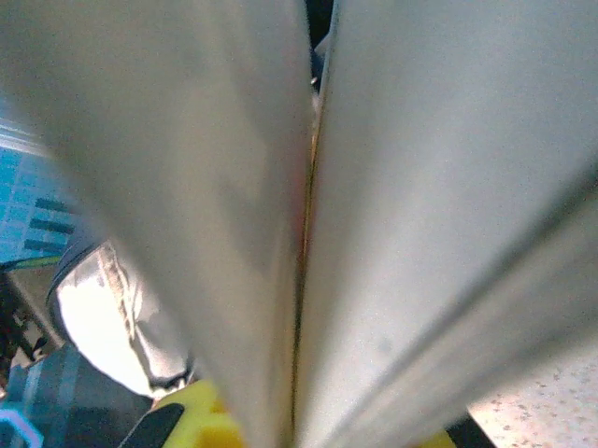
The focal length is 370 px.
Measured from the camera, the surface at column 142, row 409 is 71 centimetres away.
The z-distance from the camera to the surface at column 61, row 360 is 66 centimetres.
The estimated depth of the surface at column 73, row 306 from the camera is 23 centimetres.
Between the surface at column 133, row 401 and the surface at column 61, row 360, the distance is 15 centimetres.
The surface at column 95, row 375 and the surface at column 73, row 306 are 56 centimetres apart.
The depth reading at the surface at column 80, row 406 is 66 centimetres.
